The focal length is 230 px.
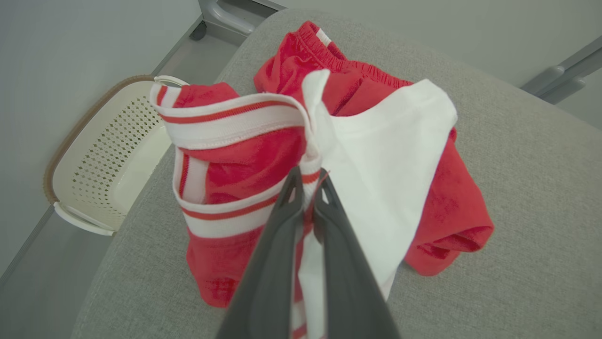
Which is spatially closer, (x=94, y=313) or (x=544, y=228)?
(x=94, y=313)

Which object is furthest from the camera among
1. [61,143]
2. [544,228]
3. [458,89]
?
[61,143]

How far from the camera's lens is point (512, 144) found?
0.865 ft

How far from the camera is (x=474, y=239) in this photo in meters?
0.145

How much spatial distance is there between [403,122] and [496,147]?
0.628 feet

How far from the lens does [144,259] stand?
7.64 inches

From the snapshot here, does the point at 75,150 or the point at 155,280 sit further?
the point at 75,150

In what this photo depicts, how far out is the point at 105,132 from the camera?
451 mm

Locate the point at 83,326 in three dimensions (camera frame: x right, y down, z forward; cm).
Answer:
(-18.4, 14.0, 18.0)

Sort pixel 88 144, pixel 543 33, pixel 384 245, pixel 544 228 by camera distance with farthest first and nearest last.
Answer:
pixel 543 33 → pixel 88 144 → pixel 544 228 → pixel 384 245

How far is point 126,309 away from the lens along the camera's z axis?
7.09 inches

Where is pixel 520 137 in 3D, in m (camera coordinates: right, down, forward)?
(0.268, -0.030, 0.270)

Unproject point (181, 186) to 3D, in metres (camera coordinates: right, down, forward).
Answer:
(-0.070, 0.014, 0.133)

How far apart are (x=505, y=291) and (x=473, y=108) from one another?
20.3 cm

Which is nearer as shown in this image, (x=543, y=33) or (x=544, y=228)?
(x=544, y=228)

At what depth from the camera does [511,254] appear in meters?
0.212

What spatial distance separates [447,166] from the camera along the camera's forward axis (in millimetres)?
158

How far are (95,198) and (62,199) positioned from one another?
0.058 metres

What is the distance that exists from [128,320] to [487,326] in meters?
0.302

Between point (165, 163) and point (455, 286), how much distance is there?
0.292m

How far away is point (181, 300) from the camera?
18.1 centimetres

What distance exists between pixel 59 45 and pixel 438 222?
1.786ft

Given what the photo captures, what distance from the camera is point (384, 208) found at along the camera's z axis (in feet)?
0.457
